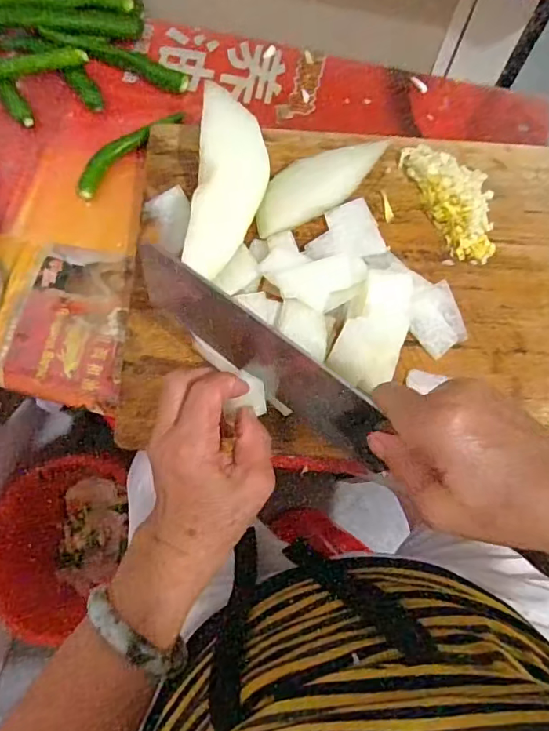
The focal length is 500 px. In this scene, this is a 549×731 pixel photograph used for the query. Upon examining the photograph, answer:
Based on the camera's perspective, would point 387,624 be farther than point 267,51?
No

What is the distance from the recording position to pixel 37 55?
48.4 cm

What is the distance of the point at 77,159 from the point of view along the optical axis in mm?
476

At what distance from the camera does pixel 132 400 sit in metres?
0.41

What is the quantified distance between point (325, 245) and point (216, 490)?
22.7cm

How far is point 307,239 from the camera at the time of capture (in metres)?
0.44

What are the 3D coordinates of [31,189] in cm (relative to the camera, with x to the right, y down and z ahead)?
(-22.9, -16.6, 47.1)

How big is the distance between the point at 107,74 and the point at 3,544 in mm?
736

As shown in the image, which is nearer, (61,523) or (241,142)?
(241,142)

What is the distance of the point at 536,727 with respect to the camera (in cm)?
22.6

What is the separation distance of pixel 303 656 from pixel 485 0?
21.73 inches

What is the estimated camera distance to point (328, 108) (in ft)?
1.62

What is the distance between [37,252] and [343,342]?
0.29 m

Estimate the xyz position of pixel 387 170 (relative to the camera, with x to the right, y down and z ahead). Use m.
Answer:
(0.103, -0.177, 0.454)

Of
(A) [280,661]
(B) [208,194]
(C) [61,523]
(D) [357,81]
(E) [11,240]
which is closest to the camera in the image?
(A) [280,661]

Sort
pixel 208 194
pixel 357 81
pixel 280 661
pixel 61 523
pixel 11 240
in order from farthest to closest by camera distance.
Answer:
1. pixel 61 523
2. pixel 357 81
3. pixel 11 240
4. pixel 208 194
5. pixel 280 661

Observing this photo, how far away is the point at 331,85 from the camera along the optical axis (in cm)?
50.2

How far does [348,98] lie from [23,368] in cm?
40.2

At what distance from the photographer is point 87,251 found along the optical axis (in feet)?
1.49

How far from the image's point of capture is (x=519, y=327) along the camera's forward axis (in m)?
0.43

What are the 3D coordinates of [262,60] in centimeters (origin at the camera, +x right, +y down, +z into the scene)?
(-1.2, -30.8, 50.2)

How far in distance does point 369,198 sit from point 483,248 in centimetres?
10.9

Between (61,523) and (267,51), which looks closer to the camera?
(267,51)
